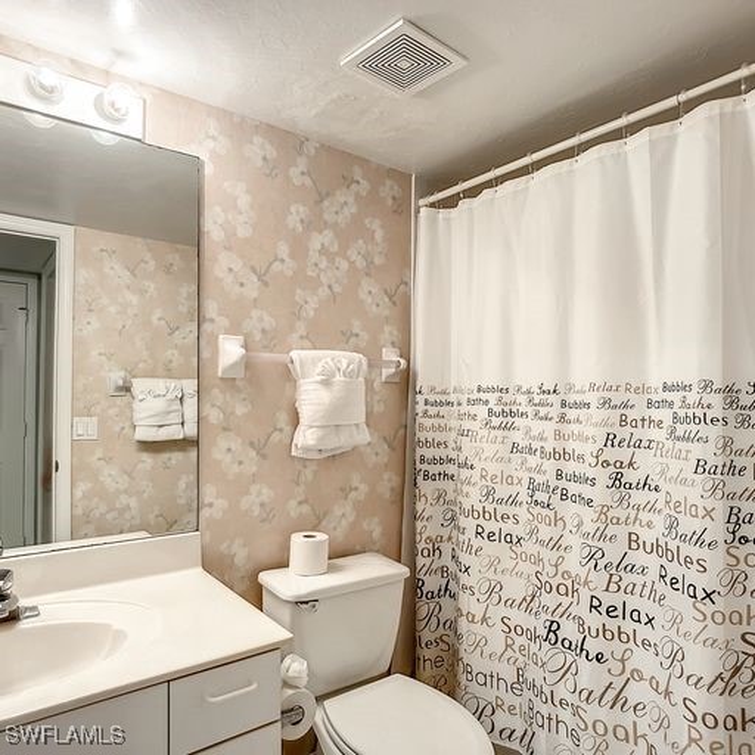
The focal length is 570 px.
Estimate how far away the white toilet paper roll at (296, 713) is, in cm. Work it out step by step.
Endpoints: (298, 688), (296, 740)
True size ≈ 13.4 cm
Size in pixels = sqrt((298 - 296)^2 + (740 - 688)^2) = 52 px
Depth = focal length * true size / size in pixels = 570 * 13.4 / 52 = 146.9 cm
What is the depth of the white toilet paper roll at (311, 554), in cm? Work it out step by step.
Endpoints: (308, 531), (308, 576)
True size ≈ 13.9 cm
Size in pixels = 576 - 531 = 45 px
Depth = focal length * true size / size in pixels = 570 * 13.9 / 45 = 176.1 cm
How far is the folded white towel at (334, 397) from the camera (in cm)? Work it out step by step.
Endpoints: (328, 350), (328, 457)
True size ≈ 34.2 cm
Size in pixels = 457 - 350 = 107 px
Depth = focal length * true size / size in pixels = 570 * 34.2 / 107 = 182.2 cm
